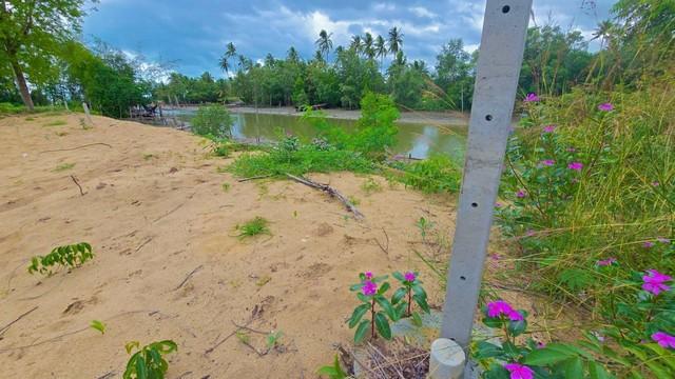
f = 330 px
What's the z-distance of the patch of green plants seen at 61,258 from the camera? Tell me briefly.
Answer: 2.21 m from the camera.
